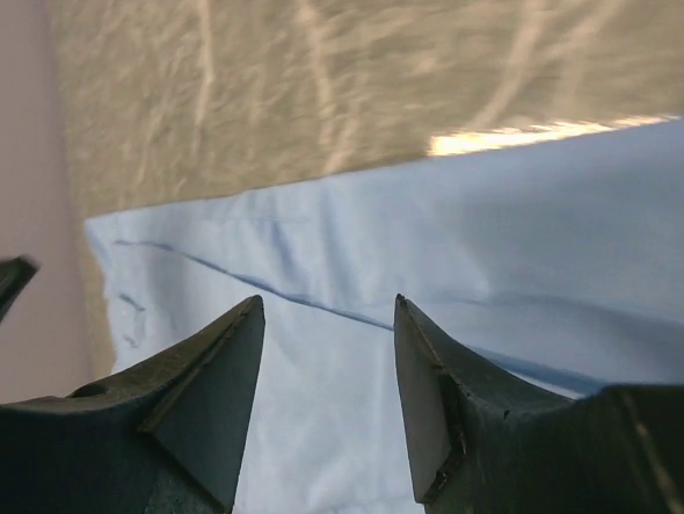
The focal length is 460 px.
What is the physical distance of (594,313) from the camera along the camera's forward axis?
138mm

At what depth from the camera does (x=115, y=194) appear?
1.677 feet

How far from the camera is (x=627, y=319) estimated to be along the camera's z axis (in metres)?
0.131

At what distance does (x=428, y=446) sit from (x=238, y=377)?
2.00 inches

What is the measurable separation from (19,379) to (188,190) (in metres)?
0.533

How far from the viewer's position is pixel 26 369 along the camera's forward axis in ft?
2.238

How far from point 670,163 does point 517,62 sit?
64 millimetres

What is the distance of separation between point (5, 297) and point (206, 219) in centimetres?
14.6

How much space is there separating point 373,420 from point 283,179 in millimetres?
143

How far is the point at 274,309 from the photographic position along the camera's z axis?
26.5 centimetres

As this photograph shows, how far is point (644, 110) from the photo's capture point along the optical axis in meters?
0.132

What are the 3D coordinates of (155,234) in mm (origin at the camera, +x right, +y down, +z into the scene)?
(-171, -20, 418)

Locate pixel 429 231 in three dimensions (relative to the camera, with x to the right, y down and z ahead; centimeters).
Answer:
(3.4, -1.0, 17.9)

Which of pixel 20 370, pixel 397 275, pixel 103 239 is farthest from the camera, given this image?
pixel 20 370

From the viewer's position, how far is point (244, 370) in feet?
0.395

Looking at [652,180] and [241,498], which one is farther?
[241,498]

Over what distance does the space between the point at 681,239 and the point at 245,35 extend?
25.5 centimetres

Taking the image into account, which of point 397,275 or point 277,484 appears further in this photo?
point 277,484

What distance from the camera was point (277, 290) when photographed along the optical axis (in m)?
0.263

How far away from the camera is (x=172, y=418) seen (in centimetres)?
7.2

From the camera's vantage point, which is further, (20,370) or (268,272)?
(20,370)

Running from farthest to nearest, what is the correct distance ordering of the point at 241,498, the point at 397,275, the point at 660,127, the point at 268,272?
the point at 241,498 > the point at 268,272 > the point at 397,275 > the point at 660,127

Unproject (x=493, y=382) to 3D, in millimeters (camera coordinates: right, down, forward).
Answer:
(27, 22, 80)
